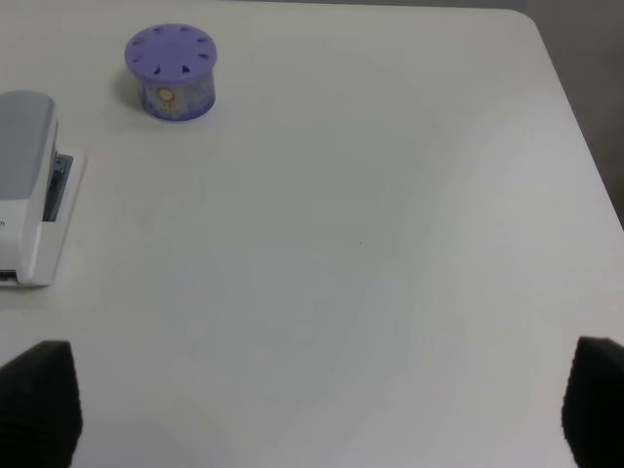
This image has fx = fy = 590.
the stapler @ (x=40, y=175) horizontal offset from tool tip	Left by 17.4 cm.
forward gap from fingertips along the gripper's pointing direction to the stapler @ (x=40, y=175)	28.4 cm.
